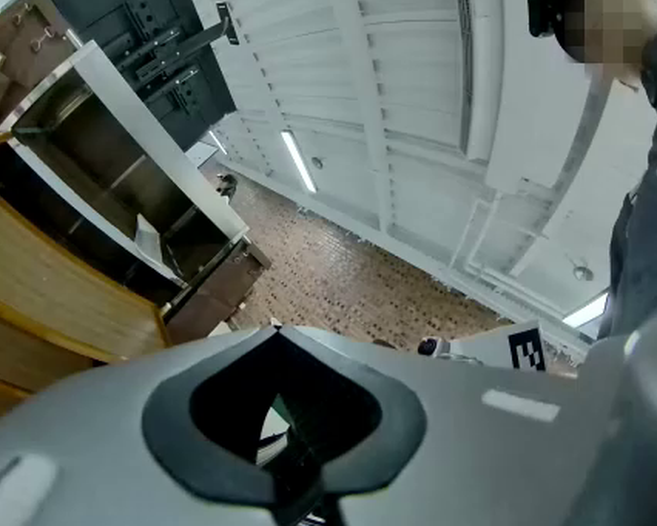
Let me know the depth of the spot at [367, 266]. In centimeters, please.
361.7cm
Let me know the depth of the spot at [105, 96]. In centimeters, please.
29.3cm
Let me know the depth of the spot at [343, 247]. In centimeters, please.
388.2cm
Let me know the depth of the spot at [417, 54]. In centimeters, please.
140.9cm
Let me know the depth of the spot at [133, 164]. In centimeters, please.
69.3cm
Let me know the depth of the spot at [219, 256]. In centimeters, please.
77.6cm
